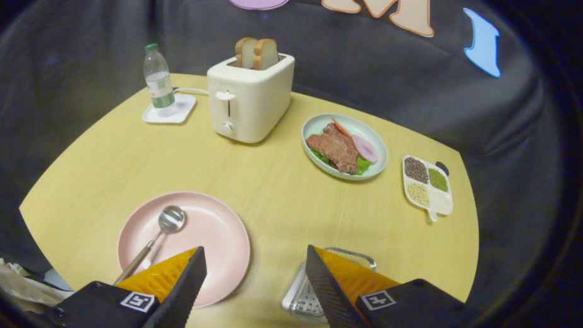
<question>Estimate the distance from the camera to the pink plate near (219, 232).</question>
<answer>0.289 m</answer>
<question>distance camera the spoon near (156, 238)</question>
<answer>0.249 m</answer>
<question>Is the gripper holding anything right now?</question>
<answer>No, its fingers are open and it does not appear to be holding anything.</answer>
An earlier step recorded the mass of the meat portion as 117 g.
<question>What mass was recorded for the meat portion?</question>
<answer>The recorded mass of the meat portion was 117 g.</answer>
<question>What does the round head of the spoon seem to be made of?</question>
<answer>Shiny metal</answer>
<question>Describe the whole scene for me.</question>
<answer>A yellow table is set with a white toaster holding bread, a bottle on a small white tray, a plate of meat with greens, and a divided dish of small grains or spices. Nearer the camera are a pink plate with a spoon on it and a metal item with holes beside the gripper. Dark fabric hangs behind the table, with colourful letter shapes on it.</answer>
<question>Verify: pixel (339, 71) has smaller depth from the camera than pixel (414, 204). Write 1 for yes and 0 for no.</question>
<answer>0</answer>
